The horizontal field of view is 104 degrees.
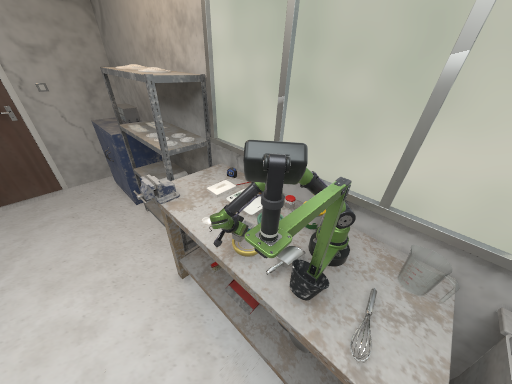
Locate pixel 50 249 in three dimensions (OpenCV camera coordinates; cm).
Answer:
(-196.1, 54.9, 189.9)

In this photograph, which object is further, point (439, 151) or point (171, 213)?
point (171, 213)

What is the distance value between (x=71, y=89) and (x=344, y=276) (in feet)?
11.254

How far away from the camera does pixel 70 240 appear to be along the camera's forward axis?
2.001m

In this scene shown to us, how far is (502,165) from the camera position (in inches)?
24.20

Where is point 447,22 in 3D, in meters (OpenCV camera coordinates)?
(0.562, -0.497, 0.584)

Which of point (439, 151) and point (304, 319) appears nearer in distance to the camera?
point (304, 319)

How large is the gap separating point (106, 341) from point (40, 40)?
298.9 cm

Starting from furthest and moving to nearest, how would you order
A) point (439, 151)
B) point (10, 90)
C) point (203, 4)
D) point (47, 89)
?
point (47, 89) → point (10, 90) → point (203, 4) → point (439, 151)

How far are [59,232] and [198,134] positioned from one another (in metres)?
1.840

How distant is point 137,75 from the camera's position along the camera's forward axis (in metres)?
1.226

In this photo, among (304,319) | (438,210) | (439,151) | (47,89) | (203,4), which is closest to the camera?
(304,319)

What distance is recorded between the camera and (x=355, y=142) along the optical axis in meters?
0.880

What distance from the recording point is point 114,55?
2.343 m

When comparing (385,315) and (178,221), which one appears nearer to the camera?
(385,315)

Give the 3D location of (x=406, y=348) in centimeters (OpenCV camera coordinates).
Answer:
(45.5, 47.3, 60.2)

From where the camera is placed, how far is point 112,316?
1.437 metres

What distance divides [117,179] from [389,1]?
3.141 meters

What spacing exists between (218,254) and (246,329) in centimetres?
64.9

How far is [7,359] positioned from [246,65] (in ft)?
7.435

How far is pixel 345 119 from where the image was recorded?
0.873 m

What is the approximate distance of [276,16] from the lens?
0.909 meters

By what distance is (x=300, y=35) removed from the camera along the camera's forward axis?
870 millimetres
